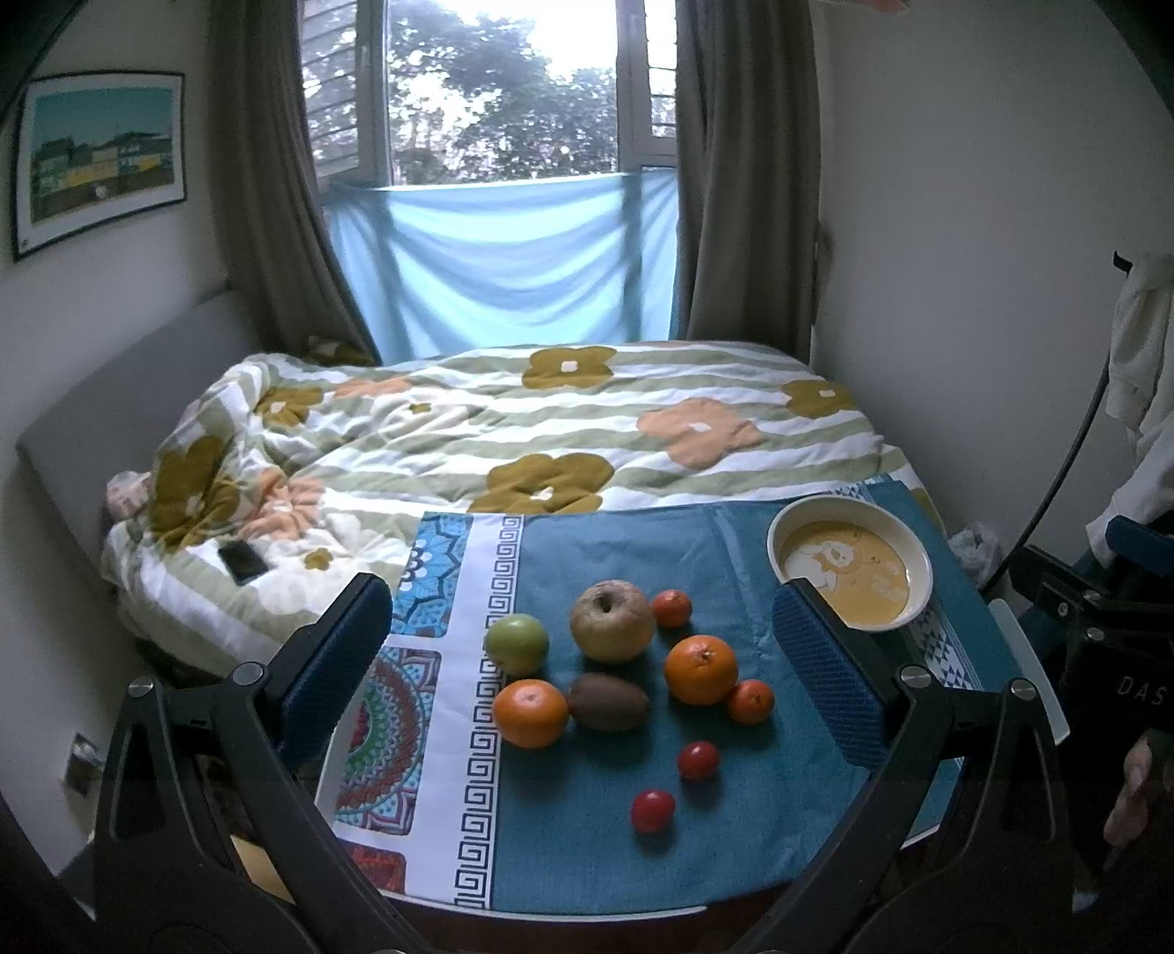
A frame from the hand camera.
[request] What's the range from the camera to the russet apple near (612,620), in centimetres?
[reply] 34cm
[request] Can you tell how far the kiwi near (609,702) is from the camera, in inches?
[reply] 12in
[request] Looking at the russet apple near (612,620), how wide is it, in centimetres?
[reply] 7cm
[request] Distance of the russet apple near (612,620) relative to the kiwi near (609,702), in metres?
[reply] 0.07m
